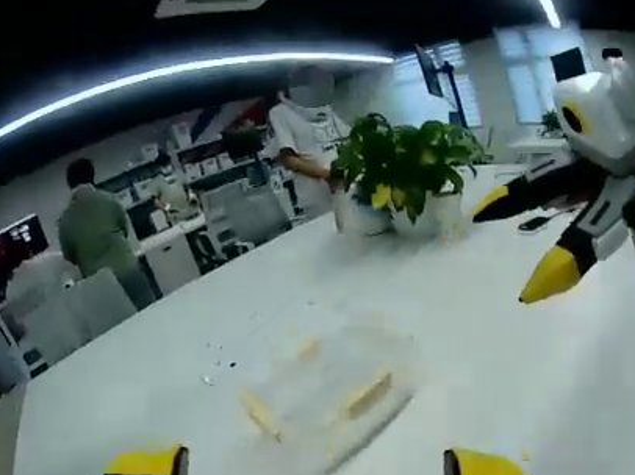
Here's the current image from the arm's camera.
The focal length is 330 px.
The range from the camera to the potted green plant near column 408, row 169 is 74.1 cm.
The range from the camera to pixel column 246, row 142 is 504.5 cm.
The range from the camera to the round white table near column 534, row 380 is 29.9 cm.
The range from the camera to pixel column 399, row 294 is 59.8 cm.
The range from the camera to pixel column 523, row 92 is 438.9 cm.
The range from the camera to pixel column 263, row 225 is 321.0 cm.
